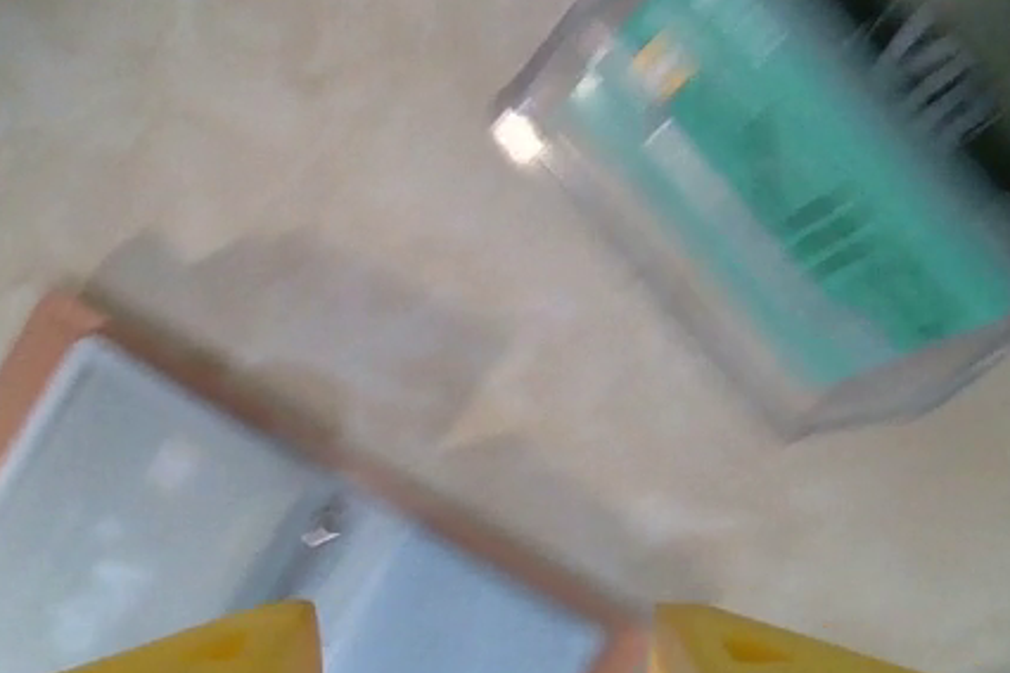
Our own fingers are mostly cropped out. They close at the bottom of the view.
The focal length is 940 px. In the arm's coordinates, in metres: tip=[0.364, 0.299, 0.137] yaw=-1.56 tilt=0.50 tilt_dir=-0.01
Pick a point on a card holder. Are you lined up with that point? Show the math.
Card holder: at (176, 527)
Going straight down, the gripper lands at: (476, 473)
Gap right in the picture ≈ -0.069 m
Gap up in the picture ≈ -0.012 m
Picture right, in the arm's axes = (cos(yaw), sin(yaw)) = (cos(-1.56), sin(-1.56)) = (0.011, -1.000)
Picture up, in the arm's axes = (-sin(yaw), cos(yaw)) = (1.000, 0.011)
Move = gap right × picture right + gap up × picture up = -0.069 × (0.011, -1.000) + (-0.012) × (1.000, 0.011) = (-0.013, 0.069) m
Goal = tip + move = (0.364, 0.299) + (-0.013, 0.069) = (0.351, 0.368) m
Length of the move = √((-0.013)² + 0.069²) = 0.070 m
Lined up (within 0.02 m)? 0.070 ≥ 0.02, so no
